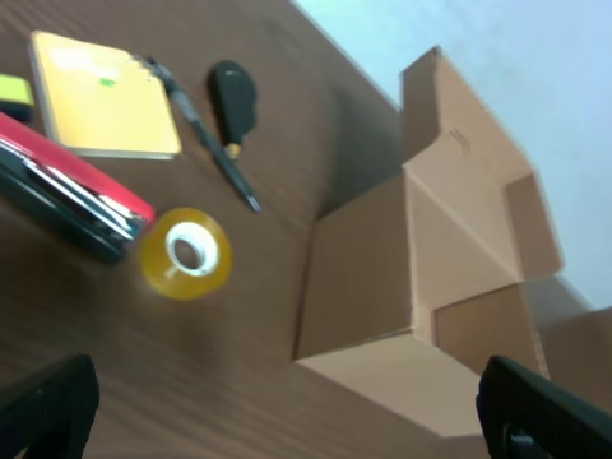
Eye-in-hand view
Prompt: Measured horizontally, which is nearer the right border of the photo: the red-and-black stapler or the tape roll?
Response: the tape roll

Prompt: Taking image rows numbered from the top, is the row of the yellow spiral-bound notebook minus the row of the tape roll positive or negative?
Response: negative

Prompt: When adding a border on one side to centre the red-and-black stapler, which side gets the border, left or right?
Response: left

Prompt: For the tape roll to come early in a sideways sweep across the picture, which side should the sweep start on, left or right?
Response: left

